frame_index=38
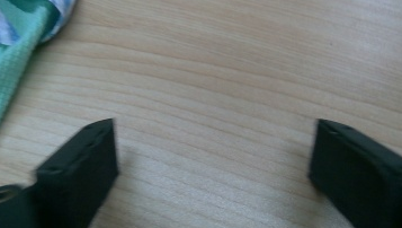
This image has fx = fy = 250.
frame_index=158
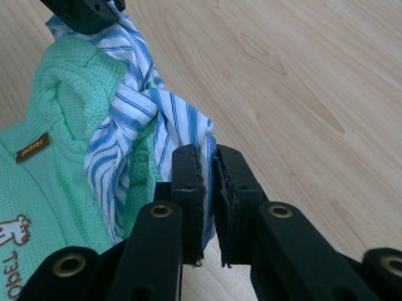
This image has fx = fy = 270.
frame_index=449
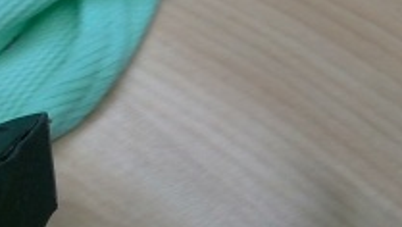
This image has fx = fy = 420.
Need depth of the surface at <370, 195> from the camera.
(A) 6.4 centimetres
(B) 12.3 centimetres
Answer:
(B)
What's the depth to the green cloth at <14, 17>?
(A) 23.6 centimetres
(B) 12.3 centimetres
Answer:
(B)
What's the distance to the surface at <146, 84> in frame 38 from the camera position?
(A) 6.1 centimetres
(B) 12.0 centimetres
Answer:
(B)
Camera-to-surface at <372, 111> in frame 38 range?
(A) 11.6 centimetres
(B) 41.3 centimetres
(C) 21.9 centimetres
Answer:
(A)
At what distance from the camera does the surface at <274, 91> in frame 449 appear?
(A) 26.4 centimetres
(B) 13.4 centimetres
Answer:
(B)
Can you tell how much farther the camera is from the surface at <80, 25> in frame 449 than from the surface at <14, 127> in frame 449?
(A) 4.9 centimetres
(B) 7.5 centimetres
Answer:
(A)
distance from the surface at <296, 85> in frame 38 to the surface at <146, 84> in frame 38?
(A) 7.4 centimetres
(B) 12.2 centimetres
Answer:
(A)
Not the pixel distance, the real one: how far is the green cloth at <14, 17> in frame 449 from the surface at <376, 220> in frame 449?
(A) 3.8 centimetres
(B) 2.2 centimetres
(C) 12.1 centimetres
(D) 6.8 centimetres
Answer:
(C)
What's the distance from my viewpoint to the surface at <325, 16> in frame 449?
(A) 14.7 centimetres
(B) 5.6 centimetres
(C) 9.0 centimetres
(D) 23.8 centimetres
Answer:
(A)
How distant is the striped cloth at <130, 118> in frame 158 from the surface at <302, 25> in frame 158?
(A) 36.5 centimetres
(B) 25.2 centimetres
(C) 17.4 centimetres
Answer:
(B)
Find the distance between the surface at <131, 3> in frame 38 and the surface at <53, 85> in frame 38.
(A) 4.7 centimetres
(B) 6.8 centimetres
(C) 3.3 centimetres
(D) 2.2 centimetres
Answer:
(B)
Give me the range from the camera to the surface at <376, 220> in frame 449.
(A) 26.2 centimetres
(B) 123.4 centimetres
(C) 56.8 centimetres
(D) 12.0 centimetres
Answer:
(D)
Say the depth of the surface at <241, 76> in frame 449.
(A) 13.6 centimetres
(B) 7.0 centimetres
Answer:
(A)
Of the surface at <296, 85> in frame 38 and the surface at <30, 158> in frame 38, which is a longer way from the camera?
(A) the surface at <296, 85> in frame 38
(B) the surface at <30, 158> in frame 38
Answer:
(A)
